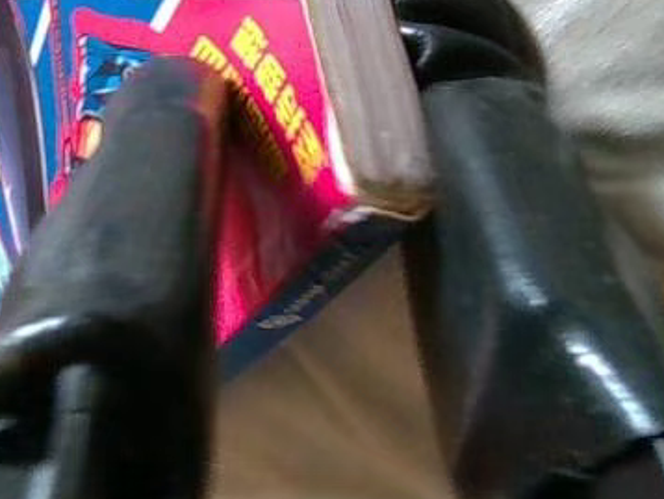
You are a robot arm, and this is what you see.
[request] The book at (169, 36) and the spot at (51, 30): which is further from the camera?
[reply] The spot at (51, 30)
[request] Camera-to-spot at (663, 166) range (metres)? Round it.
[reply] 0.09 metres
[request] How far is the spot at (572, 65) from where the picture was taken (metres)? Round it.
[reply] 0.08 metres
[request] I'd like the distance from the camera to the spot at (4, 249). (in metres) Round it.
[reply] 0.18 metres
